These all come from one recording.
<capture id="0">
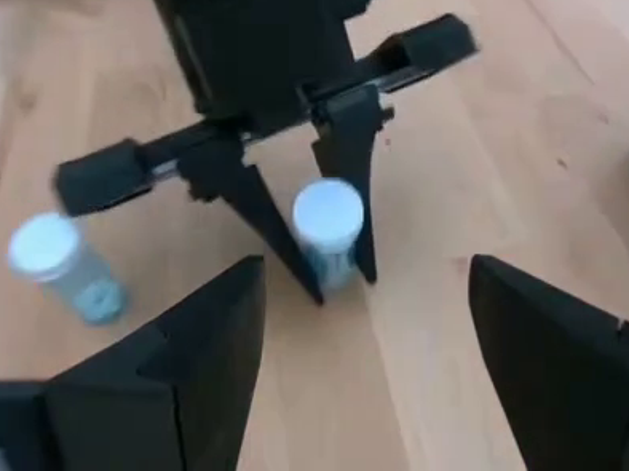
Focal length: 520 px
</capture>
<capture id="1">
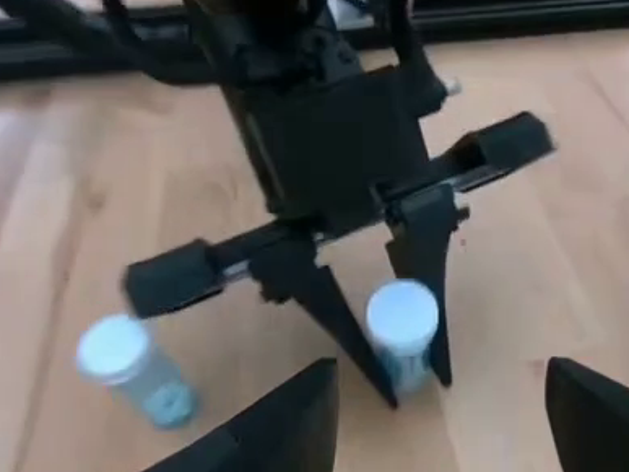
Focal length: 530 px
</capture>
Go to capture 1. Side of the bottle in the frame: left.
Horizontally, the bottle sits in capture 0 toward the left.
